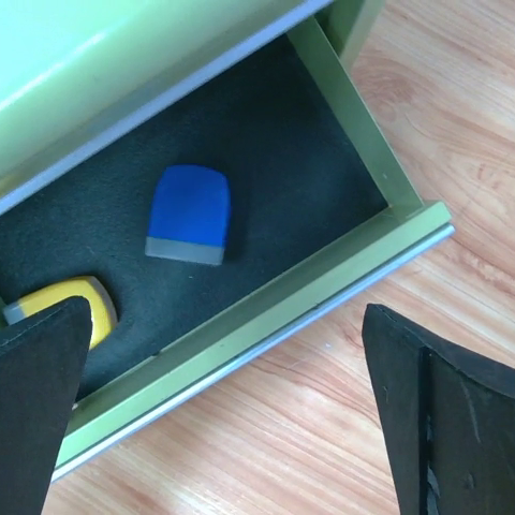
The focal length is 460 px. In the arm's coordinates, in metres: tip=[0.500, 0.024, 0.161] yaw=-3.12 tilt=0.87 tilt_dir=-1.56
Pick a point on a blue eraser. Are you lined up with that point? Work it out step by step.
Blue eraser: pixel (189, 214)
Spot straight below the gripper: (234, 283)
Offset right in the picture ≈ -0.024 m
Offset up in the picture ≈ 0.040 m
Picture right, in the arm's axes = (cos(yaw), sin(yaw)) = (cos(-3.12), sin(-3.12)) = (-1.000, -0.022)
Picture up, in the arm's axes = (-sin(yaw), cos(yaw)) = (0.022, -1.000)
Move = offset right * picture right + offset up * picture up = -0.024 * (-1.000, -0.022) + 0.040 * (0.022, -1.000) = (0.025, -0.039) m
Target = tip + move = (0.500, 0.024) + (0.025, -0.039) = (0.525, -0.015) m
Length of the move = sqrt(0.025^2 + (-0.039)^2) = 0.046 m
Lined up (within 0.02 m)? 0.046 >= 0.02, so no
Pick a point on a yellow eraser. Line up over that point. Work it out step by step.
Yellow eraser: pixel (104, 315)
Spot straight below the gripper: (234, 283)
Offset right in the picture ≈ -0.074 m
Offset up in the picture ≈ -0.017 m
Picture right, in the arm's axes = (cos(yaw), sin(yaw)) = (cos(-3.12), sin(-3.12)) = (-1.000, -0.022)
Picture up, in the arm's axes = (-sin(yaw), cos(yaw)) = (0.022, -1.000)
Move = offset right * picture right + offset up * picture up = -0.074 * (-1.000, -0.022) + (-0.017) * (0.022, -1.000) = (0.074, 0.019) m
Target = tip + move = (0.500, 0.024) + (0.074, 0.019) = (0.574, 0.043) m
Length of the move = sqrt(0.074^2 + 0.019^2) = 0.076 m
Lined up before moving (within 0.02 m)? 0.076 >= 0.02, so no
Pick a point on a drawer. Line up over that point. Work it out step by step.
Drawer: pixel (334, 222)
Spot straight below the gripper: (234, 283)
Offset right in the picture ≈ 0.060 m
Offset up in the picture ≈ 0.036 m
Picture right, in the arm's axes = (cos(yaw), sin(yaw)) = (cos(-3.12), sin(-3.12)) = (-1.000, -0.022)
Picture up, in the arm's axes = (-sin(yaw), cos(yaw)) = (0.022, -1.000)
Move = offset right * picture right + offset up * picture up = 0.060 * (-1.000, -0.022) + 0.036 * (0.022, -1.000) = (-0.059, -0.037) m
Target = tip + move = (0.500, 0.024) + (-0.059, -0.037) = (0.441, -0.013) m
Length of the move = sqrt((-0.059)^2 + (-0.037)^2) = 0.070 m
Lined up before moving (within 0.02 m)? 0.070 >= 0.02, so no
